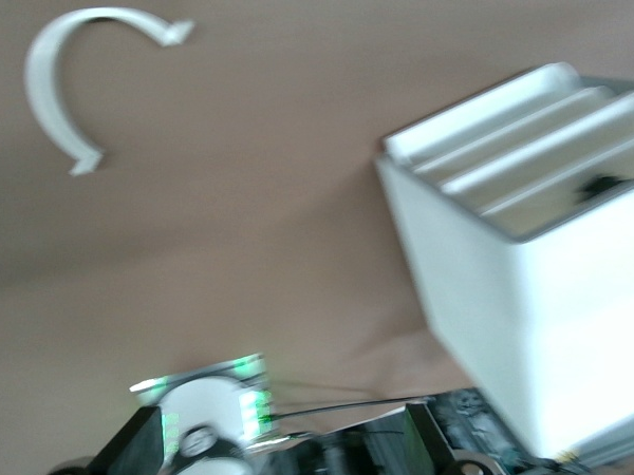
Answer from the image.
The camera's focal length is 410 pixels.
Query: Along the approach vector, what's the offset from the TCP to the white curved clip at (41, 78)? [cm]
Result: 26.7 centimeters more.
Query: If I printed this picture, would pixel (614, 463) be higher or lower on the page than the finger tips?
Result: In the picture, pixel (614, 463) appears lower than the finger tips.
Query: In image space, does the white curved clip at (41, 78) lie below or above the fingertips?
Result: The white curved clip at (41, 78) appears above the fingertips in the camera image.
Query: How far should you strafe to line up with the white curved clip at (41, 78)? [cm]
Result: Roughly 26.4 centimeters to the left.
